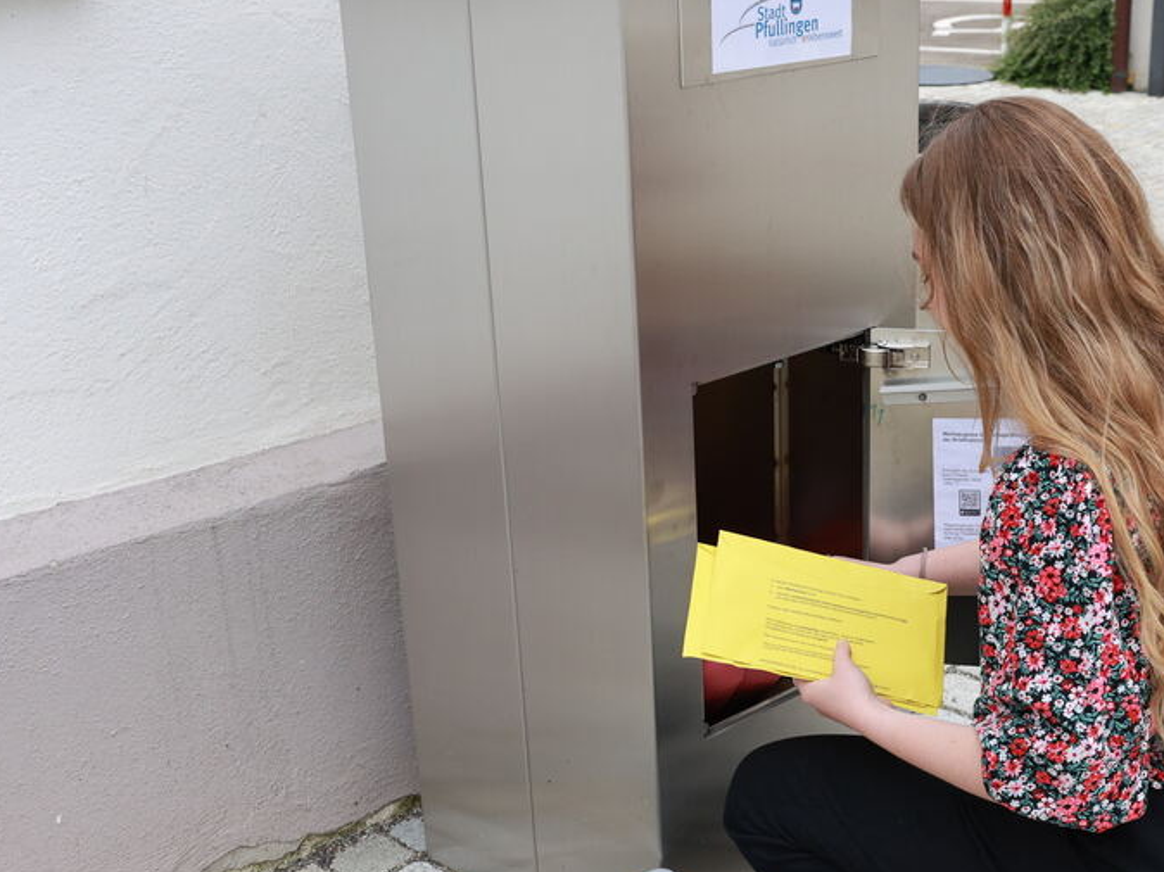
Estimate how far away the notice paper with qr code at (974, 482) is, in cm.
329.9
